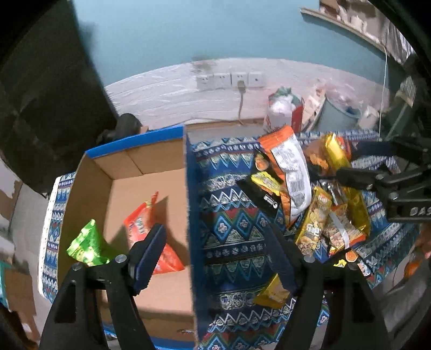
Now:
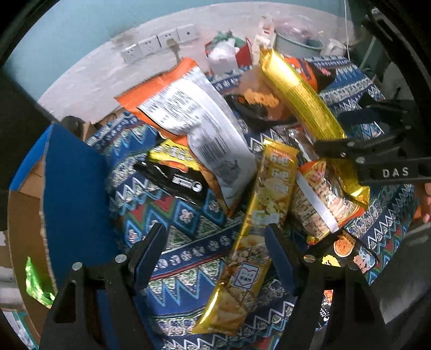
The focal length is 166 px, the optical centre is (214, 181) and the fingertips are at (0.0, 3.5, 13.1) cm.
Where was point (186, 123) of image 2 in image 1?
[290, 167]
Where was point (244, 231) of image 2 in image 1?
[301, 233]
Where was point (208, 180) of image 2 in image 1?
[283, 202]
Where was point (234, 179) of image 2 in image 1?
[300, 204]
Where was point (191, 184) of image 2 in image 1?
[272, 202]
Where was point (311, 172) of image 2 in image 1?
[338, 209]
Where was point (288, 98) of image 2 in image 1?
[335, 166]
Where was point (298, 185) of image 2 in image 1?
[330, 216]
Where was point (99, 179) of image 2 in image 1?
[194, 181]
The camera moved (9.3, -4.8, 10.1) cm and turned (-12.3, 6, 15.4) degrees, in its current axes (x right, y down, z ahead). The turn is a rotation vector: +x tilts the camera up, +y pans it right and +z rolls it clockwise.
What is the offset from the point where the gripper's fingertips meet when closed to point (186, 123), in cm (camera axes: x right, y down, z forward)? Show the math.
Same point in image 1: (290, 167)
Lens distortion: too large to triangulate
Estimated depth ≈ 11.7 cm
Right of the camera ≈ -2.1 cm
Down from the camera ≈ -4.4 cm
Offset = (right, down, depth) − fingertips = (-2.1, -4.4, 11.7) − (0.0, 3.5, 13.1) = (-2.1, -7.9, -1.4) cm
If I closed now, would that point be between the fingertips? no
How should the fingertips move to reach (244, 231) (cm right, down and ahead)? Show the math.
Same point in image 1: (301, 233)
Lens distortion: too large to triangulate
Estimated depth ≈ 14.0 cm
Right of the camera ≈ 2.7 cm
Down from the camera ≈ 4.4 cm
Offset = (right, down, depth) − fingertips = (2.7, 4.4, 14.0) − (0.0, 3.5, 13.1) = (2.7, 0.9, 0.9) cm
If I closed now, would that point be between the fingertips? maybe
